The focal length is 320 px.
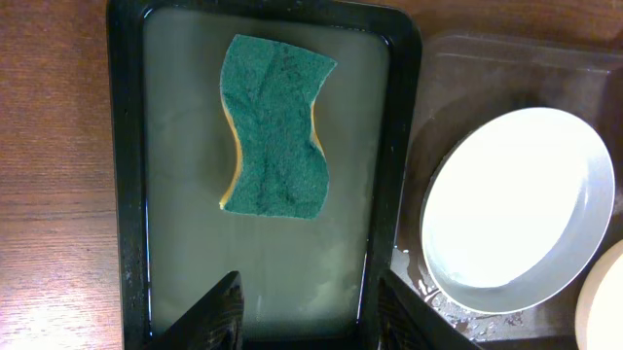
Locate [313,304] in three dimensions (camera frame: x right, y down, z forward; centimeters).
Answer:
(0.1, 11.2, 27.2)

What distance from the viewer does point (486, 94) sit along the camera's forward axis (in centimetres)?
26.4

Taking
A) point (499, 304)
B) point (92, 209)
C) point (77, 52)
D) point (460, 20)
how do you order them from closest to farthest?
point (77, 52)
point (92, 209)
point (460, 20)
point (499, 304)

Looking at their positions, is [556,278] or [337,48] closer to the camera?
[337,48]

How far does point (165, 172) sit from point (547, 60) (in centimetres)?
32.5

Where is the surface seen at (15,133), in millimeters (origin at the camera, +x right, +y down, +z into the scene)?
(-199, -28, 209)

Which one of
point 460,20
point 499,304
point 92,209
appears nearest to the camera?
point 92,209

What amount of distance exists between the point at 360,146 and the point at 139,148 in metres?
0.16

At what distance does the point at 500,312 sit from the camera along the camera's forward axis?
0.968 feet

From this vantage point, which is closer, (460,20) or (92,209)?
(92,209)

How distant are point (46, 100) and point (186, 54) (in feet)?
0.32

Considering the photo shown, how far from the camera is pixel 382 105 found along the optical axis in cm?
24.7

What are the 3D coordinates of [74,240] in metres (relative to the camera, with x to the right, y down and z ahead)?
(-0.175, 0.048, 0.229)

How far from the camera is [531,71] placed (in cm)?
26.8

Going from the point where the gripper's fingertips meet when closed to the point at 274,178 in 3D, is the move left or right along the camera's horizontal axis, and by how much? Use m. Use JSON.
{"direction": "left", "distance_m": 0.025}

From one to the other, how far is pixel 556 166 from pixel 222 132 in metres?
0.30

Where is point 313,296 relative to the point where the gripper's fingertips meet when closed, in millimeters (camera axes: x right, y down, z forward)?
(2, 70, 175)

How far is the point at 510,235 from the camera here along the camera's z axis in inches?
11.73

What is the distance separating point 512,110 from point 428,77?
8.6 cm

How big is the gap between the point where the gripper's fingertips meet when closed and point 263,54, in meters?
0.15

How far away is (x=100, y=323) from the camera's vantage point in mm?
245

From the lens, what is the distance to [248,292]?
0.849 ft

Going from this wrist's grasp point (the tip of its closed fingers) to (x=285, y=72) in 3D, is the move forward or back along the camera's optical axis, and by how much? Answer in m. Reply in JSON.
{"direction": "forward", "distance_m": 0.107}

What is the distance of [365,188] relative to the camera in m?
0.26

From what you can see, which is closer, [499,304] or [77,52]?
[77,52]

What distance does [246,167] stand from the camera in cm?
21.1

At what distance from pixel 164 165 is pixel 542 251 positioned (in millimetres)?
354
